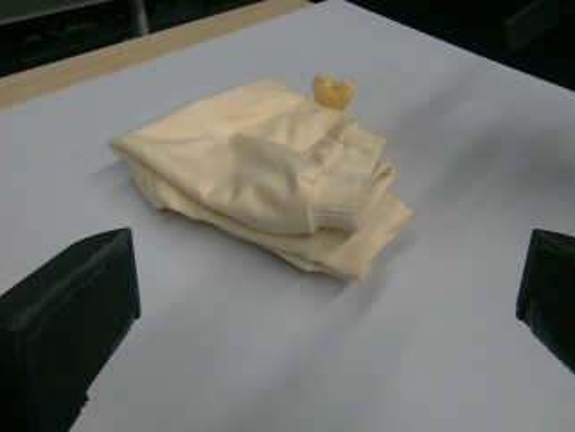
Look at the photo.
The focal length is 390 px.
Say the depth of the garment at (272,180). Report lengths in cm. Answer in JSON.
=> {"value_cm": 23.7}
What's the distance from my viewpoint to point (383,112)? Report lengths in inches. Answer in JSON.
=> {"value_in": 16.3}
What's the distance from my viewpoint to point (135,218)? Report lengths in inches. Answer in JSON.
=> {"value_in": 11.4}
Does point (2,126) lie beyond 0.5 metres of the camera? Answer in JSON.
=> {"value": false}
